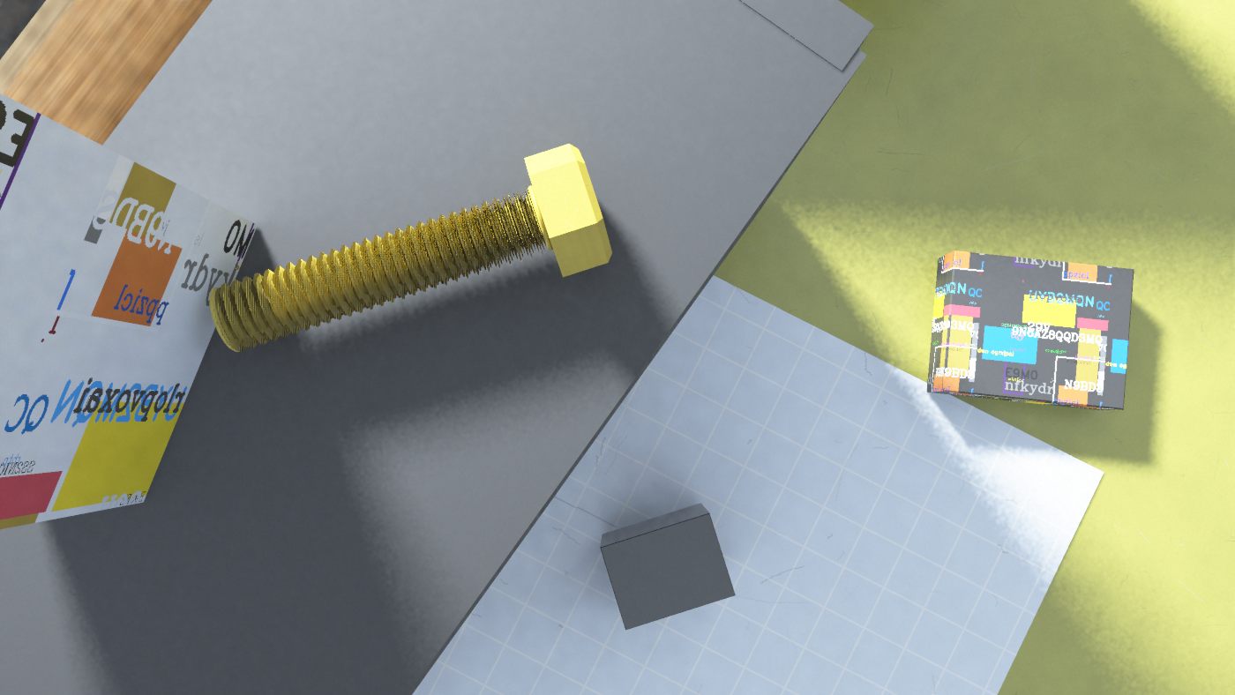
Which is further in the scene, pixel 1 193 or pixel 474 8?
pixel 474 8

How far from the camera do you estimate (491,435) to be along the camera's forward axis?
1.010 ft

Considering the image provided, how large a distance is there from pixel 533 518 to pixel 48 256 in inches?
5.81

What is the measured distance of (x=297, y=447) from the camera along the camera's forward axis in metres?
0.31

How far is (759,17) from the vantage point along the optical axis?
0.32 meters

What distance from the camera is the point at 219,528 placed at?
1.006 ft

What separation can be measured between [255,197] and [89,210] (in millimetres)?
92

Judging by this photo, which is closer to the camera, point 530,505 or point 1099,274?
point 530,505

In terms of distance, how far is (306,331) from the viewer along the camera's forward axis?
310 millimetres

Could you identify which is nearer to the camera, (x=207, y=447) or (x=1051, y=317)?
(x=207, y=447)

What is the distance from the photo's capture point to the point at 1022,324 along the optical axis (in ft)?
1.70

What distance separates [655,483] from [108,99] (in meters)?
0.31

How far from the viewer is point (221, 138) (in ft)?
1.03

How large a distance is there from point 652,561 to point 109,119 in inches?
11.75

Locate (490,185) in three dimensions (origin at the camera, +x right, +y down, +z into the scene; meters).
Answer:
(-0.038, -0.049, 0.313)

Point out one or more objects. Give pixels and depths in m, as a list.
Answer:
- block (665, 565): 0.487 m
- box (1030, 331): 0.518 m

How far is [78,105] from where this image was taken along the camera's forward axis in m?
0.39

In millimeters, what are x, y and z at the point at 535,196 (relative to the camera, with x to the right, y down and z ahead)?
(-22, -41, 281)
